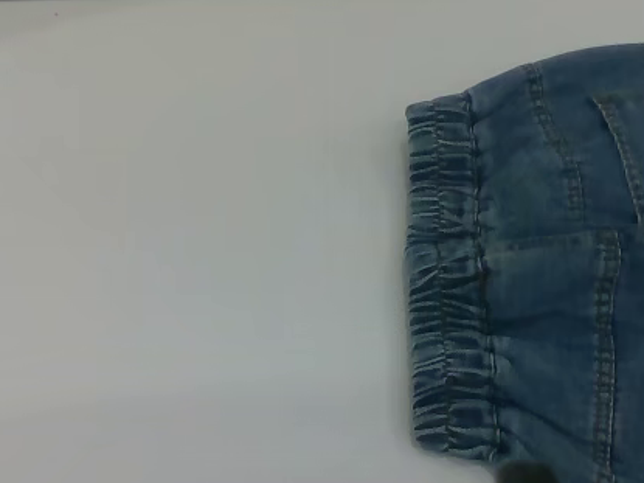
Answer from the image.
Q1. Keeping the camera still, which direction would the stitched hem @ <453, 412> have to move to be centred left-to-right in the image? Choose left or right.
(A) right
(B) left
A1. (B) left

Q2. Is the stitched hem @ <453, 412> too wide to be grasped by fingers that can open only to 3.5 in?
(A) Yes
(B) No
A2. (B) No

